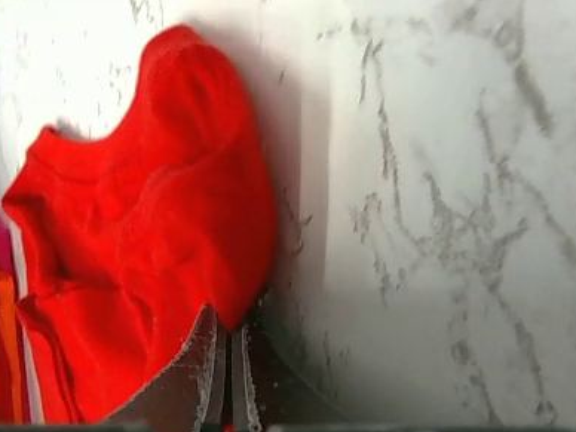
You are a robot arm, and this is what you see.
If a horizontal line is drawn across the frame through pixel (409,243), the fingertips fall below it.
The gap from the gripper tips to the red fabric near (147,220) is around 3.3 centimetres.
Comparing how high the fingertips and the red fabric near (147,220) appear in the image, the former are lower.
